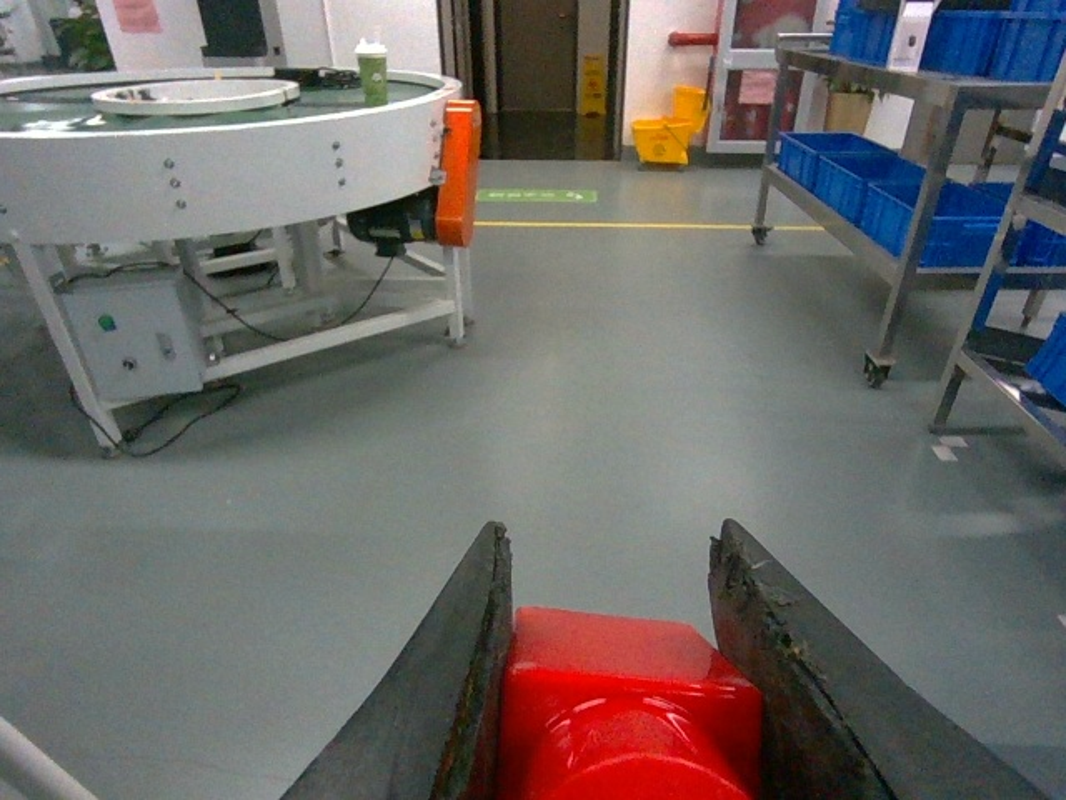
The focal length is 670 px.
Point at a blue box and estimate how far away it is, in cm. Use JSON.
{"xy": [963, 37], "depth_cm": 210.3}
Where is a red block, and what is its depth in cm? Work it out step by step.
Position in the image: (623, 709)
Edges: (503, 704), (760, 704)
Size in the image = 760 - 503 = 257 px
True size: about 3.0 cm
Distance from the camera = focal length * true size / size in the image = 670 * 3.0 / 257 = 7.8 cm
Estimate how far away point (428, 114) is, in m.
1.917
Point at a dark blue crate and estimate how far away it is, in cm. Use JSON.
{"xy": [1030, 49], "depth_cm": 186.9}
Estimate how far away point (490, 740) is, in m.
0.075
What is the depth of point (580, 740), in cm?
7.0
